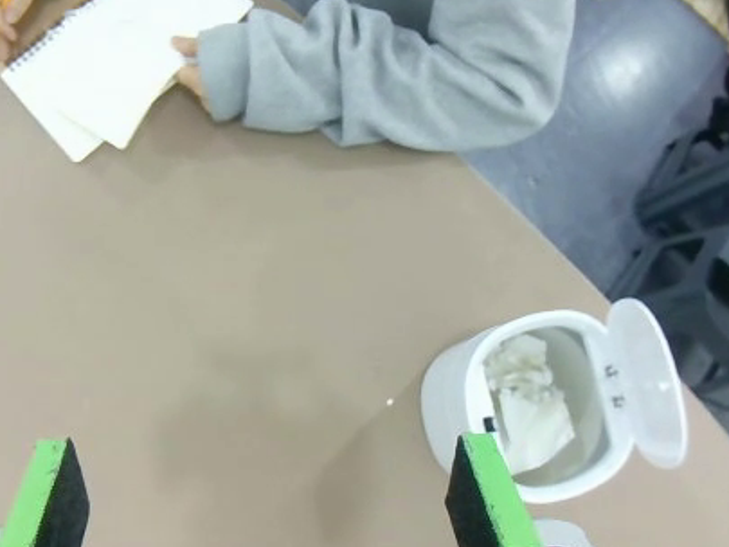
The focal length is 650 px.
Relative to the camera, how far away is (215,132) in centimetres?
59.3

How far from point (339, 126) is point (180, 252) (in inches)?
7.09

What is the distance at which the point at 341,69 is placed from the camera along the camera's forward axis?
1.789 ft

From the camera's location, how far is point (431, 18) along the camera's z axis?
0.572 meters

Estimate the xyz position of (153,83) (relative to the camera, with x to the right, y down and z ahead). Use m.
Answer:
(-0.201, -0.185, 0.593)

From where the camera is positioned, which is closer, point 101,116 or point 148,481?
point 148,481

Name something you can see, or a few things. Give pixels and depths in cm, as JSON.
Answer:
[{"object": "lidded bin", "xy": [447, 389], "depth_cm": 48.4}]

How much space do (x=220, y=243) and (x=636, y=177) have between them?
1477mm

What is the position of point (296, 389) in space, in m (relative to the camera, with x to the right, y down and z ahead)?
(-0.058, 0.099, 0.552)

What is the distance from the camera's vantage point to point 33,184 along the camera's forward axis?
0.555m

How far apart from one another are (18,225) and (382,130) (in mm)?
343

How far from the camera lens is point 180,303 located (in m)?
0.554

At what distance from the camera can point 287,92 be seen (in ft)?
1.787

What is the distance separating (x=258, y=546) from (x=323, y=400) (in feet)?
0.454

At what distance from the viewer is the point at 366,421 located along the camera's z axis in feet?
1.822

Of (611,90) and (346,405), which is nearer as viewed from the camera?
(346,405)

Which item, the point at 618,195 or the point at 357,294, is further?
the point at 618,195

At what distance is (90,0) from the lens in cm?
60.2
